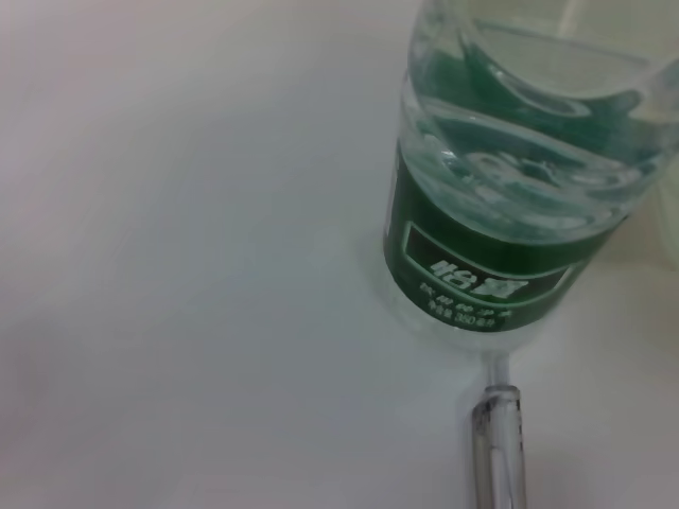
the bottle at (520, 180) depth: 13 centimeters
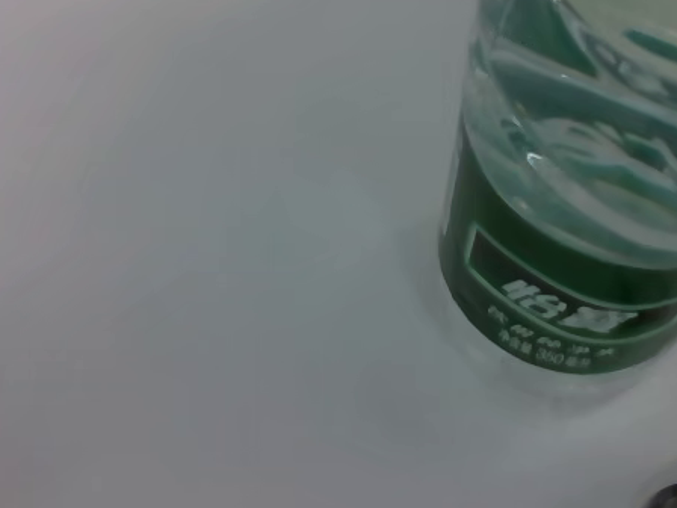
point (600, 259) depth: 15 centimeters
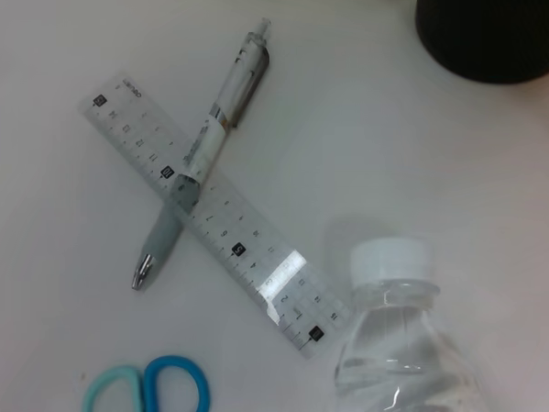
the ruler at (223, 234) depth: 25 centimeters
